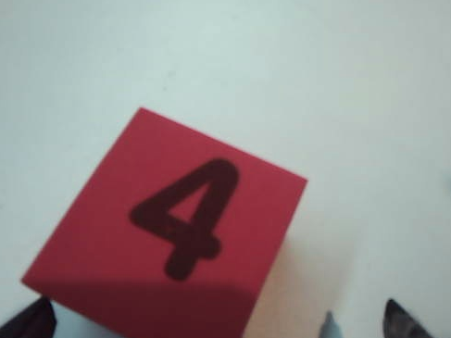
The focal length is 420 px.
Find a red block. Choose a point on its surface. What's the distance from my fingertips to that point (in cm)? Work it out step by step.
Where the fingertips would meet: at (216, 314), depth ≈ 9.5 cm
Red block: at (162, 250), depth ≈ 9.2 cm
Forward = object depth − fingertip depth = 9.2 − 9.5 = -0.3 cm
Right of the fingertips ≈ -1.2 cm
Down from the fingertips ≈ -1.5 cm
Distance = √(forward² + right² + down²) = √((-0.3)² + (-1.2)² + (-1.5)²) = 1.9 cm
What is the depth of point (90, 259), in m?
0.090
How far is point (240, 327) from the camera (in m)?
0.086
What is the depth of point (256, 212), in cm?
9.7
